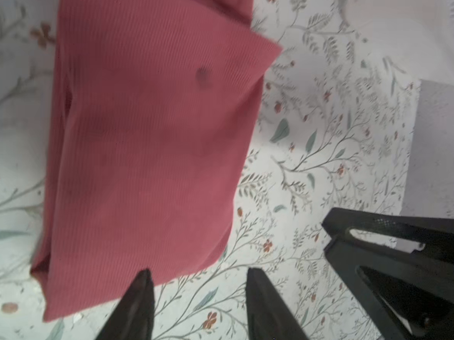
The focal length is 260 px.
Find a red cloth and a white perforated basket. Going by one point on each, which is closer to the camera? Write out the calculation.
Red cloth: at (162, 59), depth ≈ 14.7 cm
White perforated basket: at (426, 3), depth ≈ 23.1 cm
Depths: 14.7 < 23.1
Answer: red cloth
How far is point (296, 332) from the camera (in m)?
0.063
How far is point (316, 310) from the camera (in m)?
0.352
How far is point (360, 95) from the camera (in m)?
0.373
